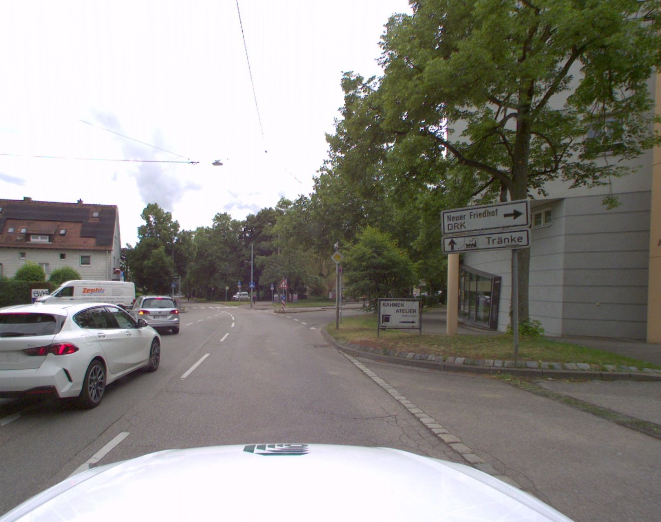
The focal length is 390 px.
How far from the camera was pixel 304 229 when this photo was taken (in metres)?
26.3

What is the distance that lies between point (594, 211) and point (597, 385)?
10660mm

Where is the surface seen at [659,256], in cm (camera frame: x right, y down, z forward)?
(921, -4, 1300)

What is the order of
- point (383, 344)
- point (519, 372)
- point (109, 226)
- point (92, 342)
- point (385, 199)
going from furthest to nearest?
point (109, 226)
point (385, 199)
point (383, 344)
point (519, 372)
point (92, 342)

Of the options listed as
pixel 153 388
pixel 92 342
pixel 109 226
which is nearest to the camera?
pixel 92 342

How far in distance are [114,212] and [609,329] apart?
46.2 meters

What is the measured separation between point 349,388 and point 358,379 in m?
0.69

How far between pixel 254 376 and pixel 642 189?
14557 mm

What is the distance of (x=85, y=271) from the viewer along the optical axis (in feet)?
130

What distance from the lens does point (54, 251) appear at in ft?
126

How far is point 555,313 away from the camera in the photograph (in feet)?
52.1

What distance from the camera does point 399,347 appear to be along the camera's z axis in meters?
9.34

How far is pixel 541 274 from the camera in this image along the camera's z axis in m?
16.8

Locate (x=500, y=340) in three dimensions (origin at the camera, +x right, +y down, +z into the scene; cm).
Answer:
(375, 182, 958)

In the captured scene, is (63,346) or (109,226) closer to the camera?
(63,346)

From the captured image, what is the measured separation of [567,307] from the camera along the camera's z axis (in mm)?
15422

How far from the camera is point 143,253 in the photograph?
152 ft

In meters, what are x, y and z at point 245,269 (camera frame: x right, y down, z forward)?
(-17.44, 1.81, 77.47)

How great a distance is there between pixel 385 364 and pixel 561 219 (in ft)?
35.5

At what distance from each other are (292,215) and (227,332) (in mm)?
12637

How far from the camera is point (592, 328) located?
15.1m

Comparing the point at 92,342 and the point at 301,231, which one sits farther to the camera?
the point at 301,231

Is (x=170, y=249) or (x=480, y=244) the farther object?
(x=170, y=249)
